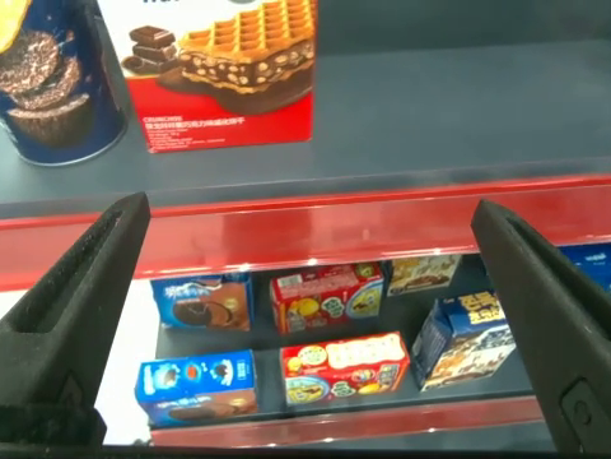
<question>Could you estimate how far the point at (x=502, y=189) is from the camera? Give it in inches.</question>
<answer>Approx. 9.0 in.</answer>
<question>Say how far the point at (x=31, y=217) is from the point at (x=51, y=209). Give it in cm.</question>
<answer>Approx. 1.1 cm.</answer>
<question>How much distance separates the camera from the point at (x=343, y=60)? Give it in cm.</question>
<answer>Approx. 30.1 cm.</answer>
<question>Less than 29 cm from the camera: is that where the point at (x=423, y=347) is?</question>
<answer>No.</answer>
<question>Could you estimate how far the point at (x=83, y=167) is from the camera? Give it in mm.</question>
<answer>Approx. 219 mm.</answer>
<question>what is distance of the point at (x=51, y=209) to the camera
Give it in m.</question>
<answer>Approx. 0.204 m.</answer>
